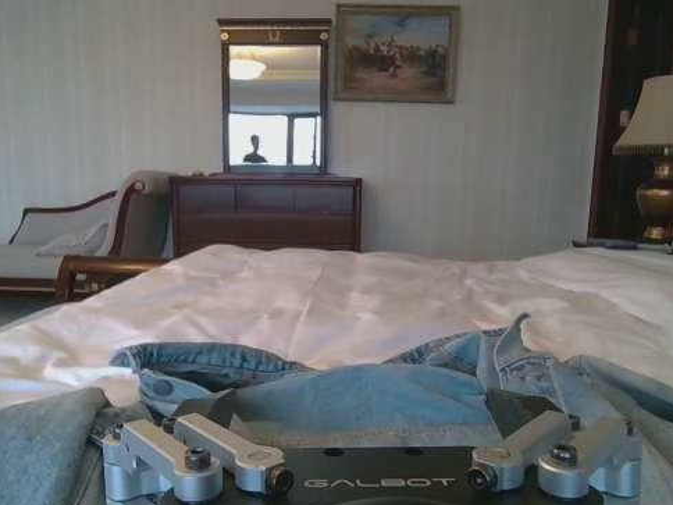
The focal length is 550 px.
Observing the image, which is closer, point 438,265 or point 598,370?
point 598,370

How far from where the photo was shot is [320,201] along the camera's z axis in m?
3.313

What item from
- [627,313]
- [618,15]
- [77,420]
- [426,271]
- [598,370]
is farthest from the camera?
[618,15]

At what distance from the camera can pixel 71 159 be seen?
380.2cm

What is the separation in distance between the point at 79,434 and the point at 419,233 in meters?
3.531

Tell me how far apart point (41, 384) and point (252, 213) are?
8.981 feet

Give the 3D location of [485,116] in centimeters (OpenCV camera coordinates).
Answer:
(99.8, -90.7, 369.8)

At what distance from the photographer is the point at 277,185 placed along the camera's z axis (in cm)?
331.2

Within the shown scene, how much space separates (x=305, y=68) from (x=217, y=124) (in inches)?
27.40

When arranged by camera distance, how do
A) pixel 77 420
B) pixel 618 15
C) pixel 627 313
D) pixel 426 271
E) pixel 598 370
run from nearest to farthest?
1. pixel 77 420
2. pixel 598 370
3. pixel 627 313
4. pixel 426 271
5. pixel 618 15

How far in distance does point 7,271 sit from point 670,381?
340.8cm

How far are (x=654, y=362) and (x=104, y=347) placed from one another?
773mm

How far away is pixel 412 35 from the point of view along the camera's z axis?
363.6 centimetres

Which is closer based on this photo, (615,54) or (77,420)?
(77,420)

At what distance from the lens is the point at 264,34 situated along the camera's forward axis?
3.619 meters

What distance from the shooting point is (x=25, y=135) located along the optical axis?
12.437 feet

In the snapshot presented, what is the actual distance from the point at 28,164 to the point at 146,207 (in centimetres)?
120.6

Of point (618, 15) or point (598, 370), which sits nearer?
point (598, 370)

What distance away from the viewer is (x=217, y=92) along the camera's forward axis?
372.2 cm

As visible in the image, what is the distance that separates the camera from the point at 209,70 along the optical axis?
370.6 cm

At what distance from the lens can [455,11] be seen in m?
3.609

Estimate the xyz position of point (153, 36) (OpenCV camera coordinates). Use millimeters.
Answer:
(-1218, -1435, 3691)

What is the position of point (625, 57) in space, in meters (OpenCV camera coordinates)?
(1.817, -1.225, 3.490)
